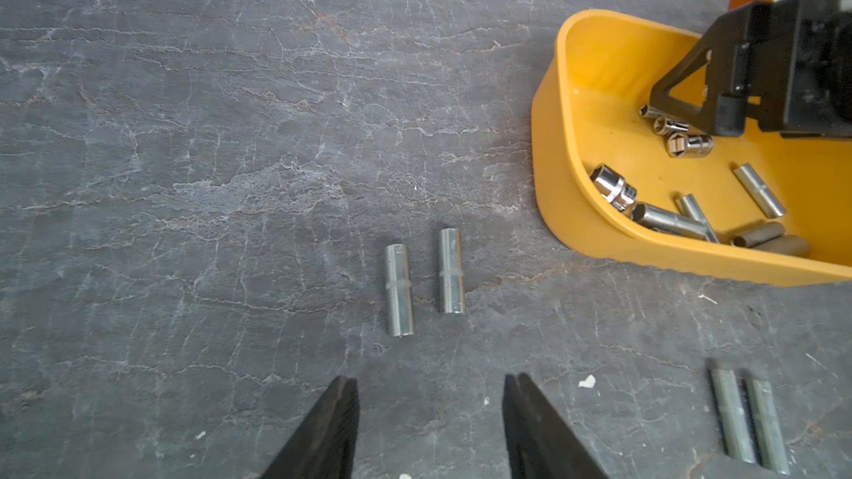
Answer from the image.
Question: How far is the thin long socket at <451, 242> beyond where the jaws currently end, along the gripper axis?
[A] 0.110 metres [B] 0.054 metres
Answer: A

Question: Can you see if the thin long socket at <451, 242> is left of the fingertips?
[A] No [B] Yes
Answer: A

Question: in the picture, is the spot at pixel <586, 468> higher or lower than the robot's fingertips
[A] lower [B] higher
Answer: A

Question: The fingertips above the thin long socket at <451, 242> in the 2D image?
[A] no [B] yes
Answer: A

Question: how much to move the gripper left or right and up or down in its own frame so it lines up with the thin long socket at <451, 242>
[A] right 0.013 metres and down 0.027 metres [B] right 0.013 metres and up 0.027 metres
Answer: A

